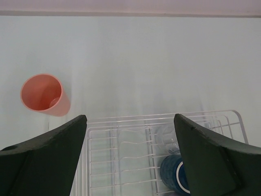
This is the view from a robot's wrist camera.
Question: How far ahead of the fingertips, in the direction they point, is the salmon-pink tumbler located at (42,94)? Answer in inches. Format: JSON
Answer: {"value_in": 7.3}

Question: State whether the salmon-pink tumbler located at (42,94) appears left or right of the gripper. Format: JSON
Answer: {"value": "left"}

